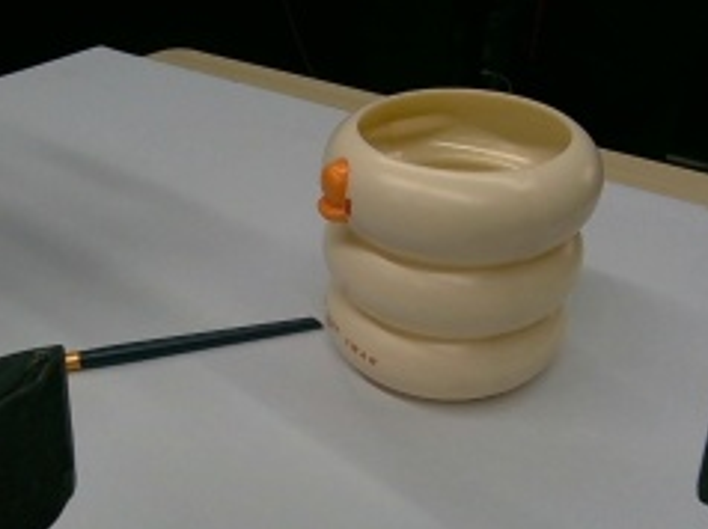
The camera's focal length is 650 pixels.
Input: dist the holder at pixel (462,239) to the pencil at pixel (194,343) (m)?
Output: 0.137 meters.
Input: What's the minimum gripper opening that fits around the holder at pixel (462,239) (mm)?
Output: 94 millimeters.
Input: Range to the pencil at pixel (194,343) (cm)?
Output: 29.2 centimeters.
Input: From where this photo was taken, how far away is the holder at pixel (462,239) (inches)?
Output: 8.3 inches.
